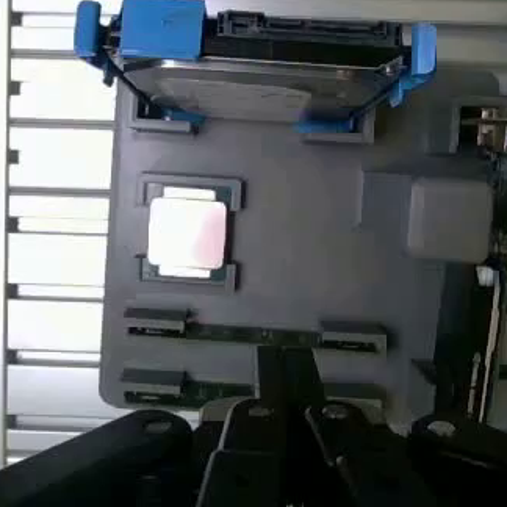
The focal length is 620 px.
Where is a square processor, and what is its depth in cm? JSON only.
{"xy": [185, 226], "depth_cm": 33.9}
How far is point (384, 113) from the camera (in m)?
0.349
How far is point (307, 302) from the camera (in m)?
0.353
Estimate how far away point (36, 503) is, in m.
0.083
